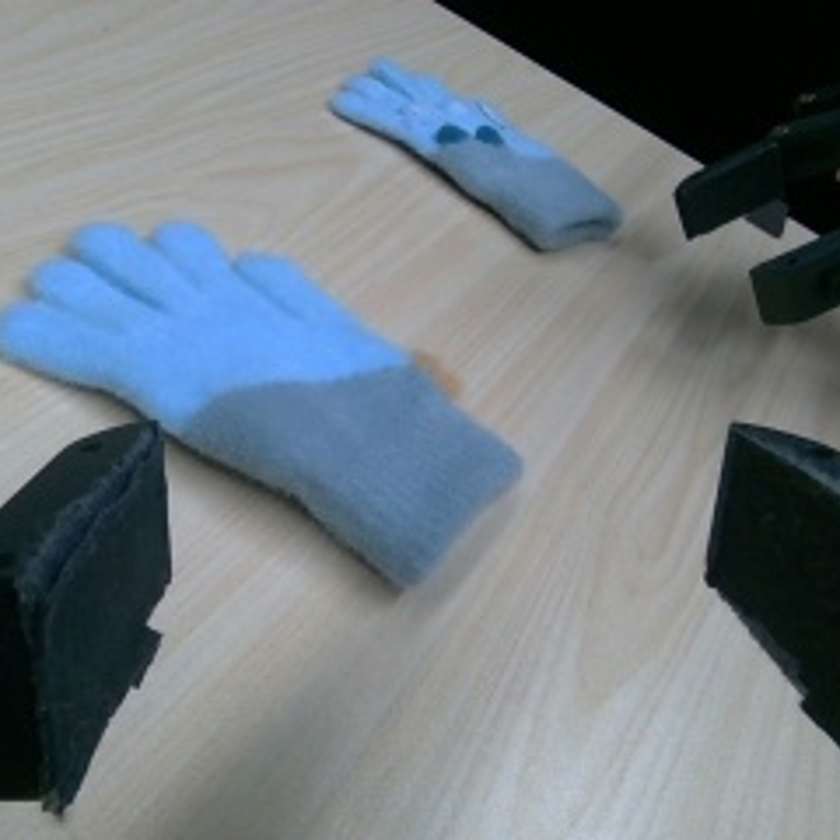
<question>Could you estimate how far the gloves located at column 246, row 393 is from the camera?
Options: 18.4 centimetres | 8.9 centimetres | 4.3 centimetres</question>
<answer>18.4 centimetres</answer>
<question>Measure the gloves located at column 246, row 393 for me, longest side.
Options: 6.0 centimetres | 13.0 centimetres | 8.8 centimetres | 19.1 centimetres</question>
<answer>13.0 centimetres</answer>
